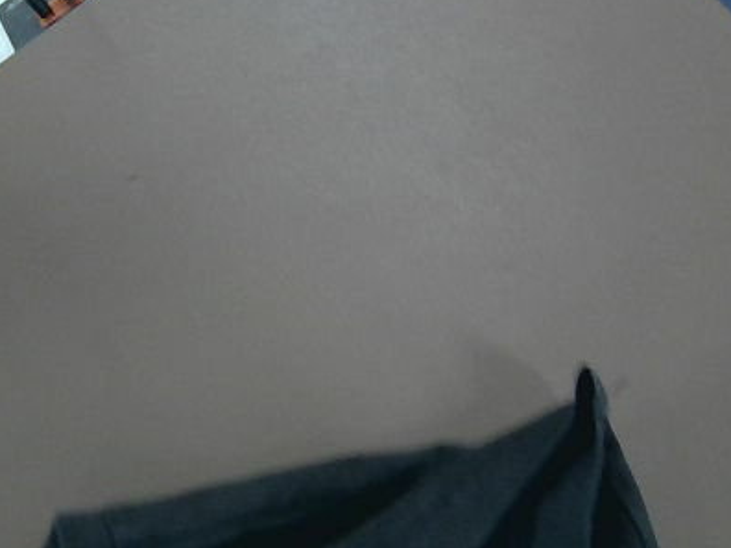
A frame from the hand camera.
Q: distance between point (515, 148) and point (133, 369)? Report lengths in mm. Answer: I'd say 156 millimetres.
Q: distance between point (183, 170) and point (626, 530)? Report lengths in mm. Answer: I'd say 199 millimetres.
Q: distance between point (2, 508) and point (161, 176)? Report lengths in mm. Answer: I'd say 129 millimetres.
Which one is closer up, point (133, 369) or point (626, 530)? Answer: That would be point (626, 530).
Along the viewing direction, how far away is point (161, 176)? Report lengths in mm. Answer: Close to 324 millimetres.
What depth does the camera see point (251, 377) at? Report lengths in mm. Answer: 295 millimetres from the camera.
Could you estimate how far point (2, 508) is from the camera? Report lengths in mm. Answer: 297 millimetres or so.
